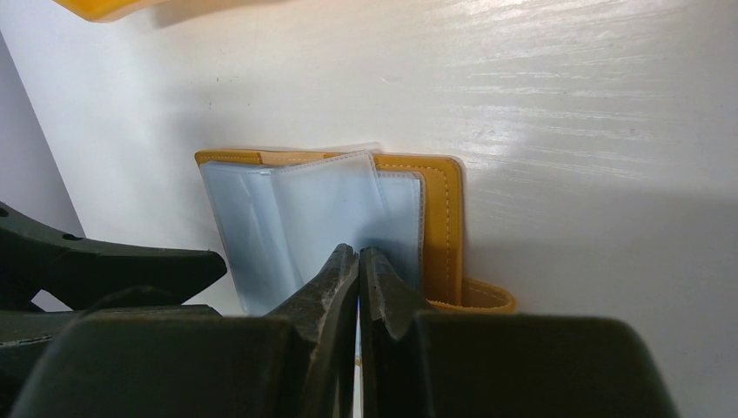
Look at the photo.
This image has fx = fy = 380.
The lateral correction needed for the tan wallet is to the right.
